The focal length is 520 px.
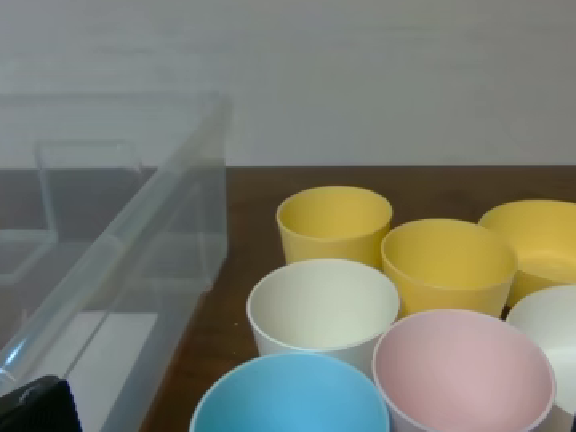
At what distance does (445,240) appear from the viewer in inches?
12.85

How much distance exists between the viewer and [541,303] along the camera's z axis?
1.029 ft

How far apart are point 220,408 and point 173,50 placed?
45.9 centimetres

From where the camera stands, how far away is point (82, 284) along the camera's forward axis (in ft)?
0.671

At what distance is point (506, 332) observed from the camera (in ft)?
0.767

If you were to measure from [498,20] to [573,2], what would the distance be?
73 millimetres

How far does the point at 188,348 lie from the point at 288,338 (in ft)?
0.311

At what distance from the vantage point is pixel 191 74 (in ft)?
1.940

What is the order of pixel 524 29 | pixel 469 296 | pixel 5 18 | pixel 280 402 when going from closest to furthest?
pixel 280 402
pixel 469 296
pixel 524 29
pixel 5 18

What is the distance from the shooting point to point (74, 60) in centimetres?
60.0

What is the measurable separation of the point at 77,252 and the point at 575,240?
426 millimetres

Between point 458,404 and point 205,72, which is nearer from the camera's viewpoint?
point 458,404

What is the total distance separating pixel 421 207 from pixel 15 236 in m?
0.392

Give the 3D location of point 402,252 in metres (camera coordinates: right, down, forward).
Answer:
(0.072, 0.023, 0.320)

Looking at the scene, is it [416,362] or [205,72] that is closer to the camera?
[416,362]

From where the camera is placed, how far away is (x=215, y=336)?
14.52 inches

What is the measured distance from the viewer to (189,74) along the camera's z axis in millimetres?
591

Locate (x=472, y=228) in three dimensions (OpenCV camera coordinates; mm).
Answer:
(115, 8, 317)

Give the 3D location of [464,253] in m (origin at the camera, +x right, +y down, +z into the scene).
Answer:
(0.113, 0.024, 0.324)

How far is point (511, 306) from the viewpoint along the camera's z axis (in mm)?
343

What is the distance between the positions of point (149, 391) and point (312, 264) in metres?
0.125

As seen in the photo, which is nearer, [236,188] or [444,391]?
[444,391]

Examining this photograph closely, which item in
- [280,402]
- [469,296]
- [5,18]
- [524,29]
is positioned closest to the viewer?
[280,402]
